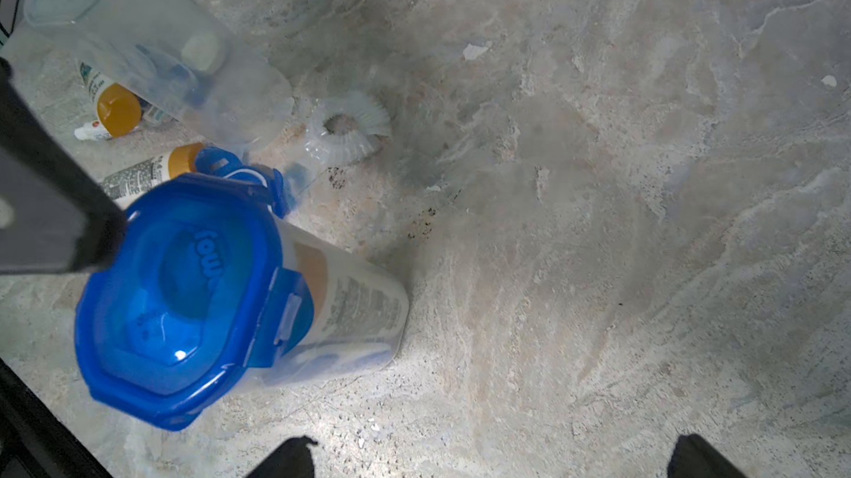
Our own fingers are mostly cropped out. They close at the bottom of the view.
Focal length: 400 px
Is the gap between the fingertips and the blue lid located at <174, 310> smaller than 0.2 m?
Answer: yes
